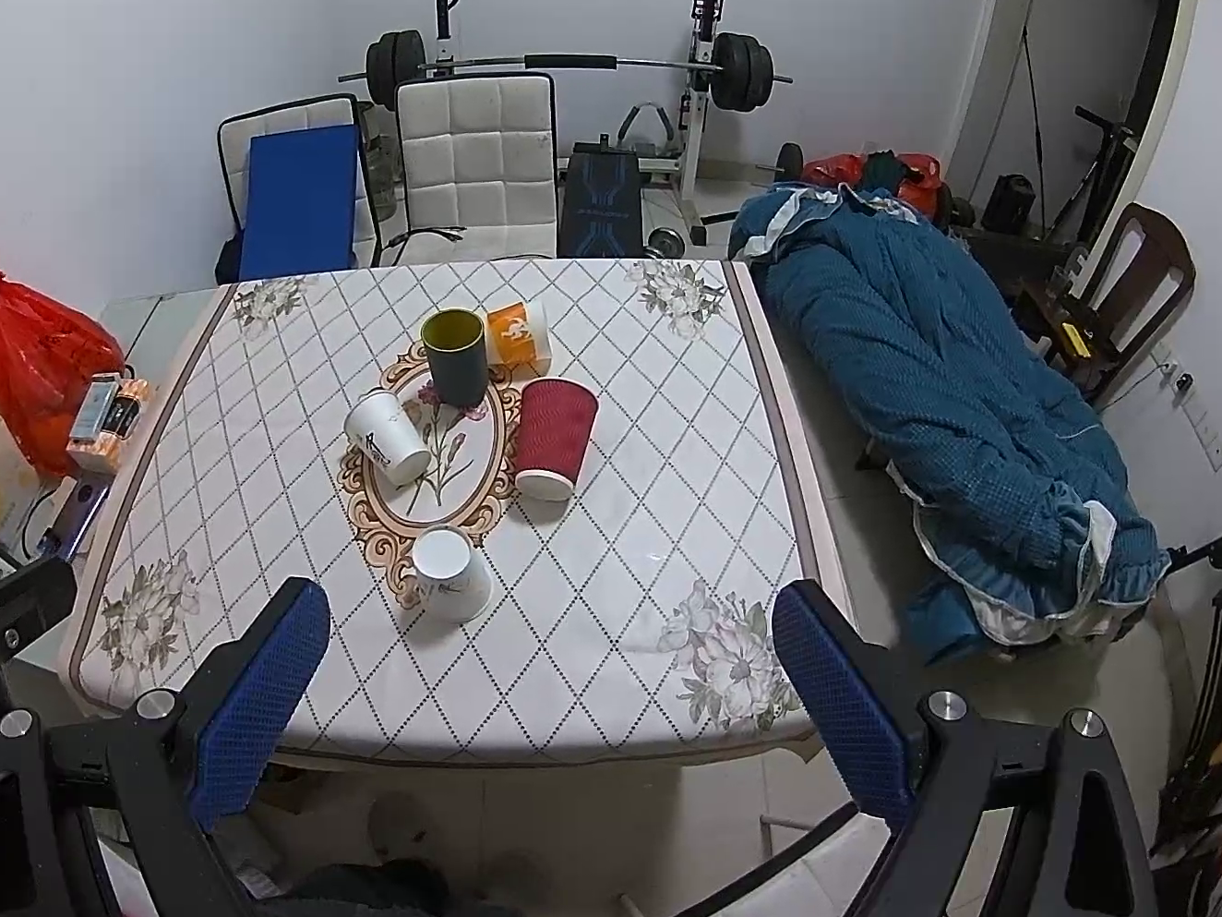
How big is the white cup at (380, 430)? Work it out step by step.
True size ≈ 10.6 cm
Opposite edges: (361, 398), (412, 481)
Apparent size = sqrt((412 - 361)^2 + (481 - 398)^2) = 97 px
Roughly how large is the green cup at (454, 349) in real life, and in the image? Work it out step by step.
True size ≈ 11.5 cm
Opposite edges: (451, 308), (459, 406)
Apparent size = sqrt((459 - 451)^2 + (406 - 308)^2) = 98 px
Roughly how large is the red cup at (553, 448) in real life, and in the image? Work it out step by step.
True size ≈ 12.7 cm
Opposite edges: (548, 501), (562, 378)
Apparent size = sqrt((562 - 548)^2 + (501 - 378)^2) = 124 px
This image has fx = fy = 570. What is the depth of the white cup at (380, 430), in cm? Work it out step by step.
Distance from the camera = focal length * true size / apparent size = 570 * 10.6 / 97 = 62.3 cm
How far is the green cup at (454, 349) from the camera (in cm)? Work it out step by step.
Distance from the camera = focal length * true size / apparent size = 570 * 11.5 / 98 = 66.9 cm
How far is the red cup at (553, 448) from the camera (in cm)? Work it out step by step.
Distance from the camera = focal length * true size / apparent size = 570 * 12.7 / 124 = 58.4 cm
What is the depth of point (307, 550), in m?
0.566
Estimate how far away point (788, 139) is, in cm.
229.9
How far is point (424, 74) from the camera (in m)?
1.833
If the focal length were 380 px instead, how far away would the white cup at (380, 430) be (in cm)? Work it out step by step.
Distance from the camera = focal length * true size / apparent size = 380 * 10.6 / 97 = 41.5 cm
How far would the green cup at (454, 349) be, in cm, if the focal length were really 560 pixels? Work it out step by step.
Distance from the camera = focal length * true size / apparent size = 560 * 11.5 / 98 = 65.7 cm
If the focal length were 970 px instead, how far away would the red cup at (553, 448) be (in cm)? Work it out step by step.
Distance from the camera = focal length * true size / apparent size = 970 * 12.7 / 124 = 99.3 cm
